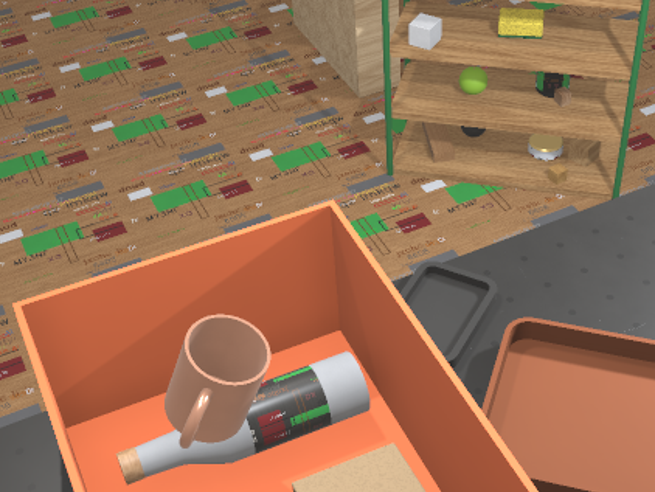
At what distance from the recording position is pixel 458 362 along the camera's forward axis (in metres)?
1.092

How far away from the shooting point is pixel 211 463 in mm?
991

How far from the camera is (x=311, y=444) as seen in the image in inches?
40.30

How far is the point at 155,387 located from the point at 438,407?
30.8 centimetres

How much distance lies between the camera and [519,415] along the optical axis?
1.033 meters

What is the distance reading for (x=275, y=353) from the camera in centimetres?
111.3

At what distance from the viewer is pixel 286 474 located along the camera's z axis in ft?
3.282

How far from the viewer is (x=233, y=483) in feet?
3.269

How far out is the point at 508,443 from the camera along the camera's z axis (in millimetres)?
1010

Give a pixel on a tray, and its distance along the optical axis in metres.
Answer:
[449, 304], 1.148 metres

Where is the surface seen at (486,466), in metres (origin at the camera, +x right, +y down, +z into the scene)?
(0.123, 0.170, 0.839)

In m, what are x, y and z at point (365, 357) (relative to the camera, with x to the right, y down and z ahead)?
(0.037, 0.109, 1.072)
